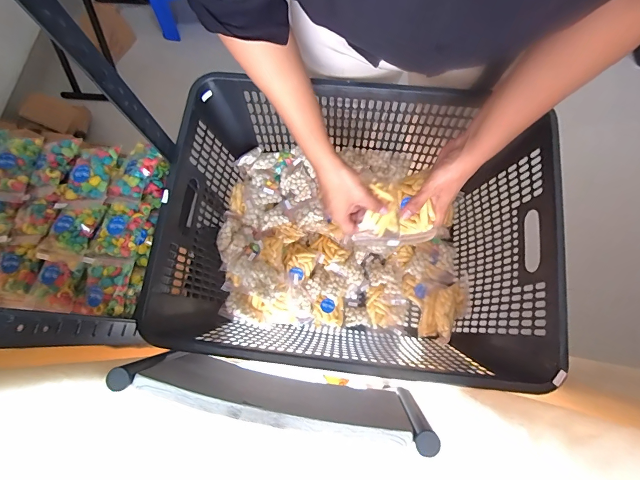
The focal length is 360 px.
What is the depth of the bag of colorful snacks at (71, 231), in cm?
52.7
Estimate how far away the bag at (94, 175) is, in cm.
54.5
